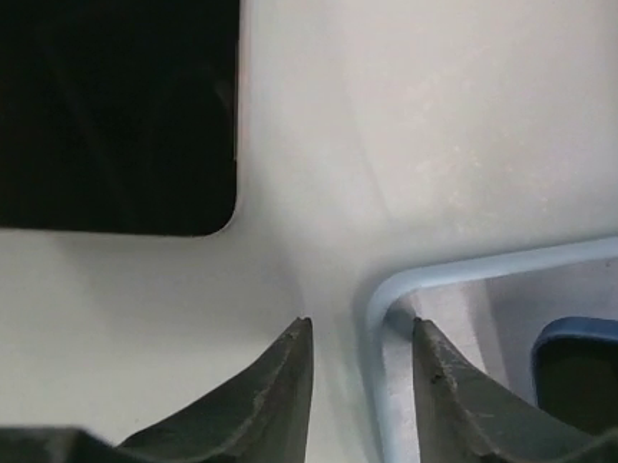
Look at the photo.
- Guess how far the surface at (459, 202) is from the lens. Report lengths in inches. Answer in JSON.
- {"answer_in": 5.9}
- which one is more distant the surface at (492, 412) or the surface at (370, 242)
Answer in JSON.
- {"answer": "surface at (370, 242)"}
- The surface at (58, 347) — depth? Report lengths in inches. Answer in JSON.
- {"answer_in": 5.9}
